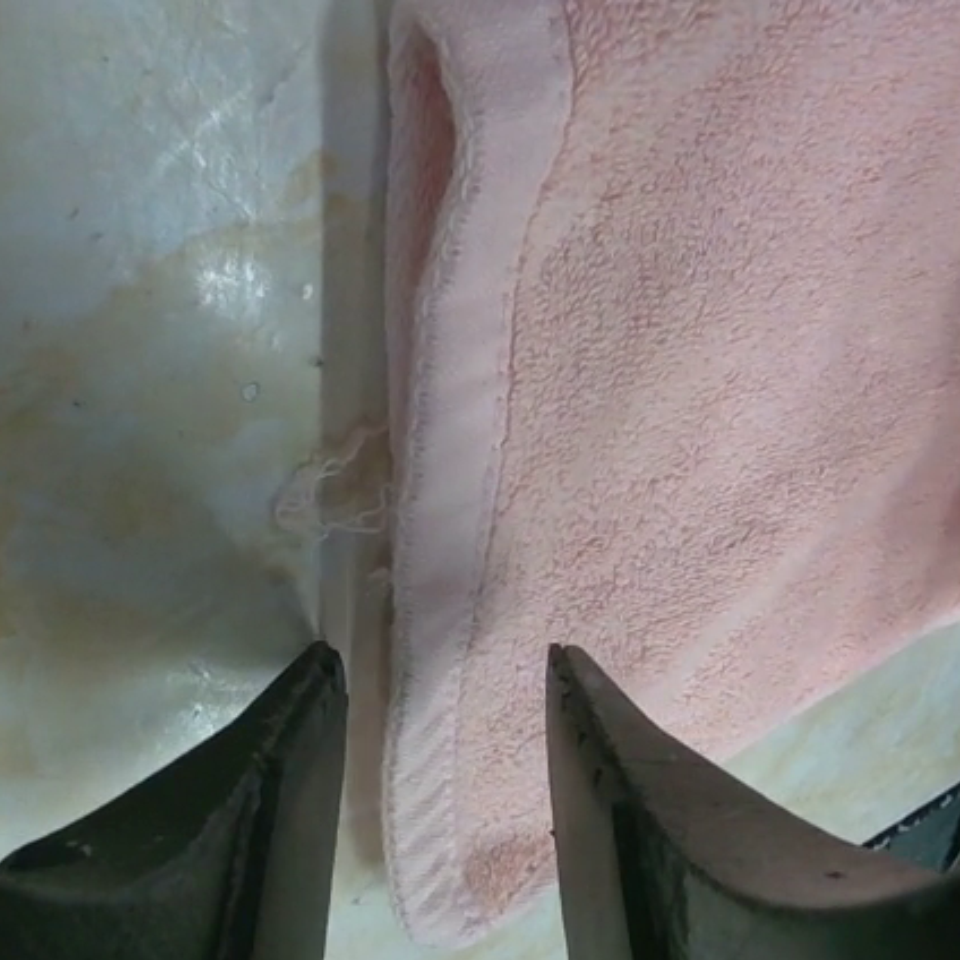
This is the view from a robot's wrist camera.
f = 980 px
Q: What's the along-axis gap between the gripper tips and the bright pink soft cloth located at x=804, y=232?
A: About 5.0 centimeters
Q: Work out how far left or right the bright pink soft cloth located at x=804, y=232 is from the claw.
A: 5.5 centimeters to the right
